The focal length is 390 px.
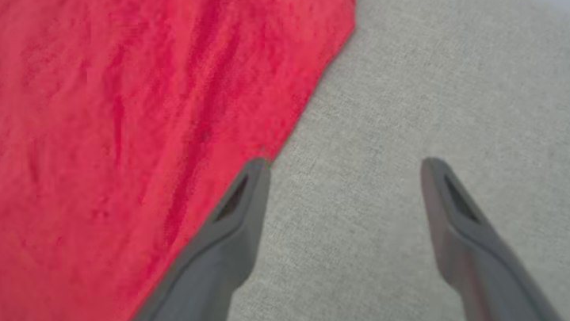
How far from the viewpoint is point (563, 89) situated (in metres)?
0.300

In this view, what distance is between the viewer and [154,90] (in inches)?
11.39

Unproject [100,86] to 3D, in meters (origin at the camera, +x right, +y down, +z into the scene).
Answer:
(-0.130, -0.053, 0.291)

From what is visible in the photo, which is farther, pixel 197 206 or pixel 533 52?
pixel 533 52

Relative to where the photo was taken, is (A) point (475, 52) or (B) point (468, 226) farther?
(A) point (475, 52)

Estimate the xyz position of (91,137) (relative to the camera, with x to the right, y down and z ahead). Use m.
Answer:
(-0.131, -0.016, 0.283)

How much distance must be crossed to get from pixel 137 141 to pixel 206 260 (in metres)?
0.221

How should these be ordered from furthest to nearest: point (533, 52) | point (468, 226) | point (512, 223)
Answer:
1. point (533, 52)
2. point (512, 223)
3. point (468, 226)

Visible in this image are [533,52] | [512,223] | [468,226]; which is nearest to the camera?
[468,226]

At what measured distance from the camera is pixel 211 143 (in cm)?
28.0

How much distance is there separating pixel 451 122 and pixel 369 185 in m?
0.084

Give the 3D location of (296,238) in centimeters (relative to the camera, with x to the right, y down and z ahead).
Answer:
(0.8, 5.2, 26.5)

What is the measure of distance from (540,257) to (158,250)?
0.868 feet

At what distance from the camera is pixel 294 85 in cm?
28.9

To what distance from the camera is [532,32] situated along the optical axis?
0.319 metres

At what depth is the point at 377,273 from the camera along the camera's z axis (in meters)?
0.259

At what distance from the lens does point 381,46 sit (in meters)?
0.303

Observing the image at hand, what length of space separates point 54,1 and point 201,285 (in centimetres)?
32.0

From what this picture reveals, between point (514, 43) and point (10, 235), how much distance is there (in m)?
0.407

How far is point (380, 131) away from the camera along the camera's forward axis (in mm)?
283

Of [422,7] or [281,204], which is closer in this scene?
[281,204]

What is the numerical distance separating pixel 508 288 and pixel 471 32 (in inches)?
12.10

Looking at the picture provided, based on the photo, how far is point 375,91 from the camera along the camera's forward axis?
291 mm
